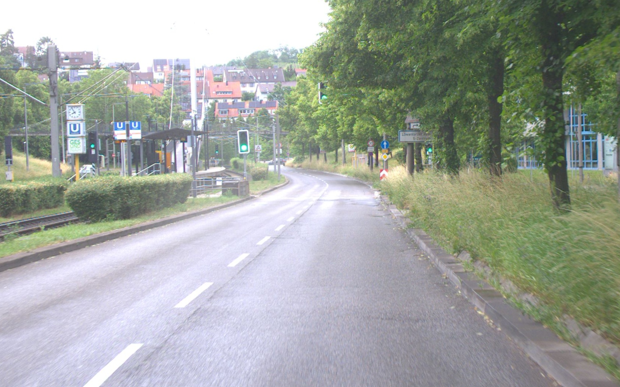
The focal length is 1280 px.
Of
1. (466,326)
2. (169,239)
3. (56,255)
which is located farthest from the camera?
(169,239)

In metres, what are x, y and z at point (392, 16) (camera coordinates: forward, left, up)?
(25.48, -1.66, 3.53)

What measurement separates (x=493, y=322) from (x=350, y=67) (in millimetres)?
24551

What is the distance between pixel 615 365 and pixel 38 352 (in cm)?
498

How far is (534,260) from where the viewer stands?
43.9 feet

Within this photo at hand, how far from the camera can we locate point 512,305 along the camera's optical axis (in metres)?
13.4

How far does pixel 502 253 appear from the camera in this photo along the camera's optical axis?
15.9m

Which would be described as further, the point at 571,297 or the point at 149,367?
the point at 571,297

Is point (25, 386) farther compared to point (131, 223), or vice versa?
point (131, 223)

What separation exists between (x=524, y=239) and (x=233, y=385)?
588 centimetres

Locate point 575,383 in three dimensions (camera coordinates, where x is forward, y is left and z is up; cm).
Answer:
(871, -181, -129)

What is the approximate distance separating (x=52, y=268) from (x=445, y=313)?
8490 mm

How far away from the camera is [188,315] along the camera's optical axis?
45.0ft

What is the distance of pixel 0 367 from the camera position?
10054mm

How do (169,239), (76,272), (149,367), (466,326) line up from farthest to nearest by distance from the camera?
1. (169,239)
2. (76,272)
3. (466,326)
4. (149,367)

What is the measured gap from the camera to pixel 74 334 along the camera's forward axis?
1226cm

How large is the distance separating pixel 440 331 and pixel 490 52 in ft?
39.4

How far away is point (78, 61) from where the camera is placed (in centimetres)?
5648

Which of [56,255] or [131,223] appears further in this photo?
[131,223]

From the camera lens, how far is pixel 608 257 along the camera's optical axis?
32.4 ft

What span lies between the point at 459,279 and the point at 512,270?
262 cm

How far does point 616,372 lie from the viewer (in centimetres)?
866

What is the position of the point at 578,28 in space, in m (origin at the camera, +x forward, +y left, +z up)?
(17.11, -3.61, 2.20)
